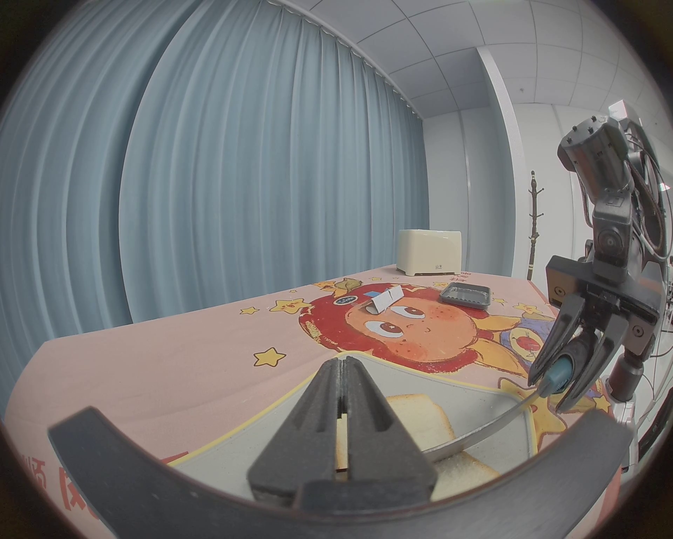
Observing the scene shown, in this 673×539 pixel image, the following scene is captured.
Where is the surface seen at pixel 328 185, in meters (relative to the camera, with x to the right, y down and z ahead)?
(-0.049, -0.558, 1.172)

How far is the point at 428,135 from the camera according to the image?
7.698ft

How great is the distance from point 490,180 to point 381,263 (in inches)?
80.45

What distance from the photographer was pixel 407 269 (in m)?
0.610

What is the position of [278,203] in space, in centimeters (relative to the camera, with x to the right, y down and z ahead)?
(-31.0, -35.4, 93.6)

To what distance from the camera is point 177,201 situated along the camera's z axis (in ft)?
1.902

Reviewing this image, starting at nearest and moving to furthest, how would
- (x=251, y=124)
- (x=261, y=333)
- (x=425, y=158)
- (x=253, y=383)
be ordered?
(x=253, y=383) → (x=261, y=333) → (x=251, y=124) → (x=425, y=158)

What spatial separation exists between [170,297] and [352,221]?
121.3 centimetres

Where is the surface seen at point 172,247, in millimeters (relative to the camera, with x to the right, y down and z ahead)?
(-649, -85, 575)

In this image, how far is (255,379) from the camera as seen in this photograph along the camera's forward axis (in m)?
0.154

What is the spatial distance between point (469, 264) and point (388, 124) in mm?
2116

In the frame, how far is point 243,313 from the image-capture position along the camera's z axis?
0.311 meters

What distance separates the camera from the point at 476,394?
11.6 cm

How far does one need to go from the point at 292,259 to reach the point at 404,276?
637 mm

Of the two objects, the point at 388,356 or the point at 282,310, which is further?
the point at 282,310

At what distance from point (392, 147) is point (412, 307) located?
6.480 ft

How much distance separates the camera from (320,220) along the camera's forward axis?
1128mm

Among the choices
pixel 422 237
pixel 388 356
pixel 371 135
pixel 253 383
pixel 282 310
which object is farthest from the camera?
pixel 371 135

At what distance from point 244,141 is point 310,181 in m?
0.448

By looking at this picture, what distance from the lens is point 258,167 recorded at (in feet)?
2.660

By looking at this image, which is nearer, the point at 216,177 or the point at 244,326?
the point at 244,326

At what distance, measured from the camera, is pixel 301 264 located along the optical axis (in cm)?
110.3
